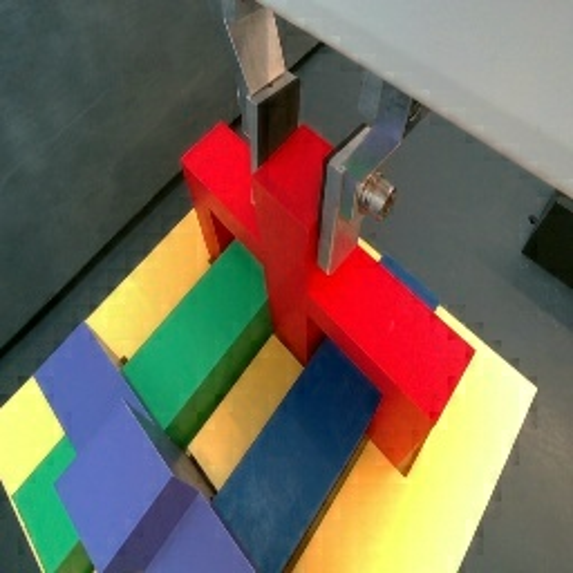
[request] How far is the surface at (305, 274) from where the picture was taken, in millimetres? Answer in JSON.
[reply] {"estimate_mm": 147}
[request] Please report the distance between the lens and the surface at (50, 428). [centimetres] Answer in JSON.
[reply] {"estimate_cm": 20.2}
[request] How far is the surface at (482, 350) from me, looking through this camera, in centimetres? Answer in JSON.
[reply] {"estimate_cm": 20.5}
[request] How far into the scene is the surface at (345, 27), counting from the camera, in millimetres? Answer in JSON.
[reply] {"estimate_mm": 73}
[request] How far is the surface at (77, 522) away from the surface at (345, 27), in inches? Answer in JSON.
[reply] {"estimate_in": 5.3}
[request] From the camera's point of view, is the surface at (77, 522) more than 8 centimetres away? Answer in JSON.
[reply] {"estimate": true}
